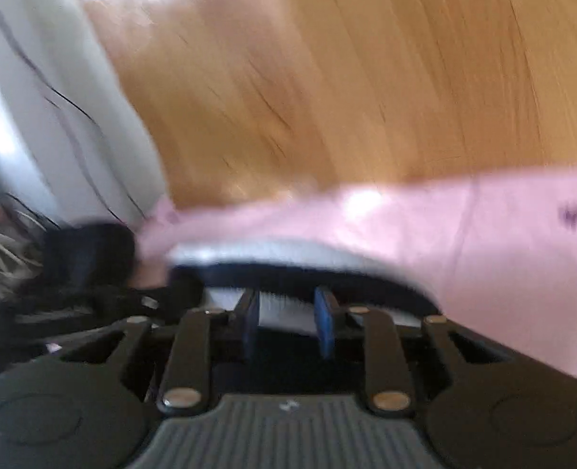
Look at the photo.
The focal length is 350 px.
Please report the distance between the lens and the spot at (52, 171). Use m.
That's 0.592 m.
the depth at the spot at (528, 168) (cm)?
It's roughly 31.4 cm from the lens.
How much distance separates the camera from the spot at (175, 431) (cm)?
The camera is 4.8 cm from the spot at (175, 431).
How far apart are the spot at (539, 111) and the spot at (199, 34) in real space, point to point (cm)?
The distance is about 42.7 cm.
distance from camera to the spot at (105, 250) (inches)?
Estimated at 15.9 in.
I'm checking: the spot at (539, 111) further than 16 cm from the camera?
Yes.
